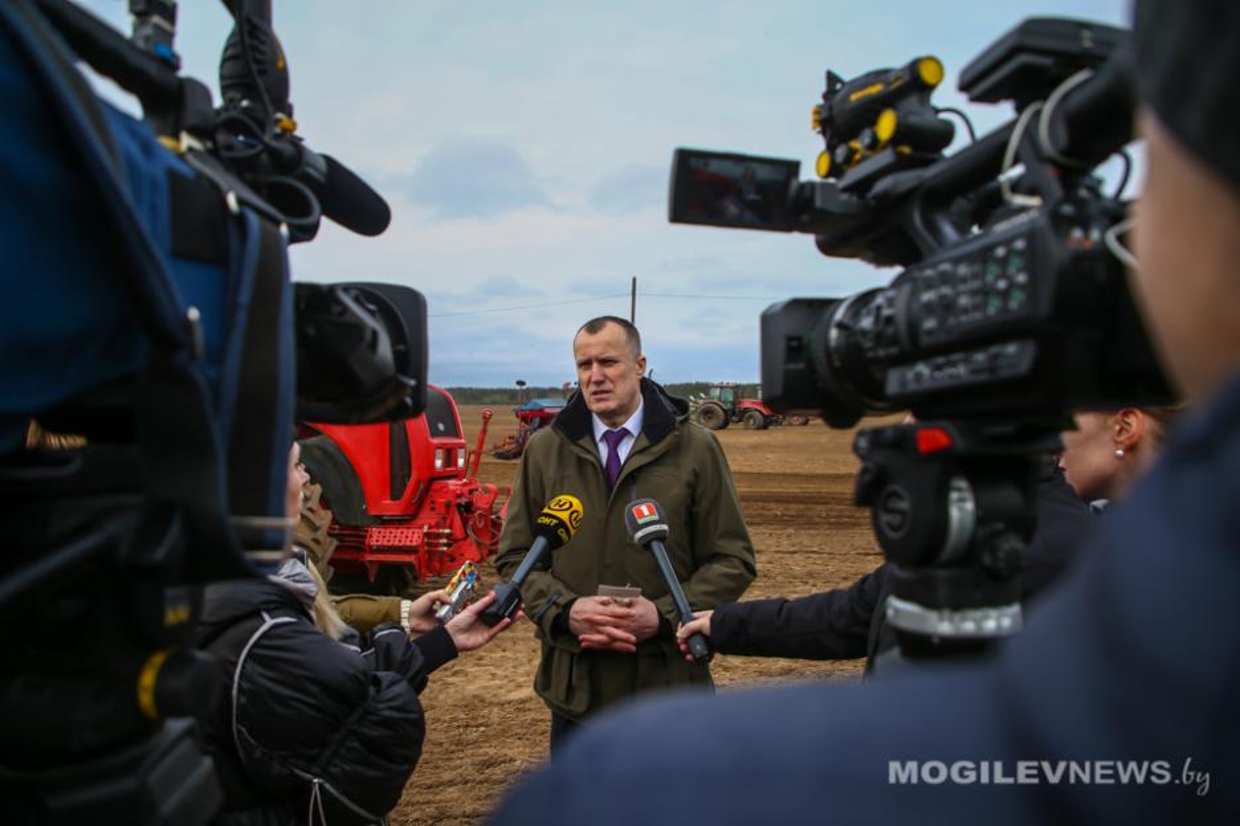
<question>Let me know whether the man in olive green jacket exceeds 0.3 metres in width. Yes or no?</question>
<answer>Yes.</answer>
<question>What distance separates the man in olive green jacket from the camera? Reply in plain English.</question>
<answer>It's about 2.0 metres away.</answer>
